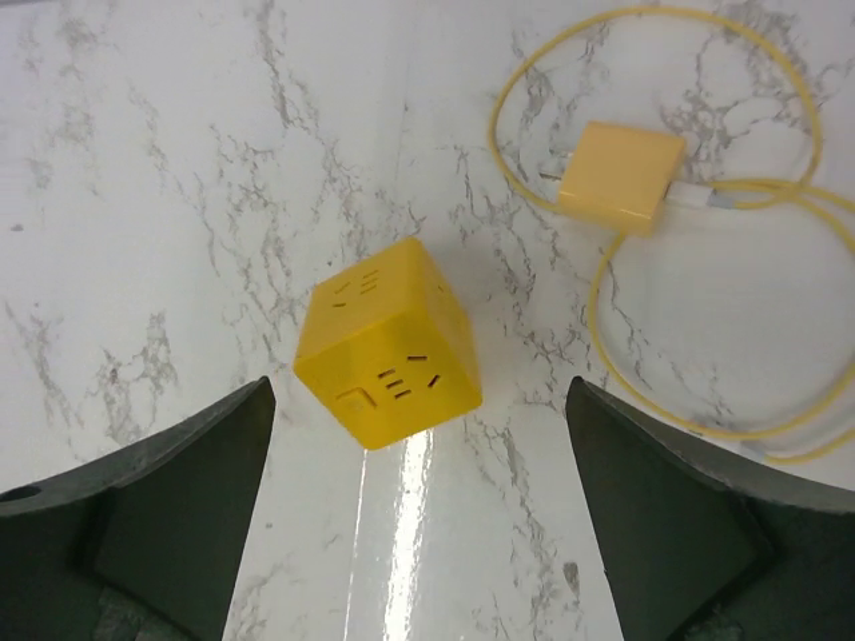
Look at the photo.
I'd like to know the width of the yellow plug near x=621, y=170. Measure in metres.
It's about 0.042 m across.
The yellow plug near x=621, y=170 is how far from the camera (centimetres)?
22.0 cm from the camera.
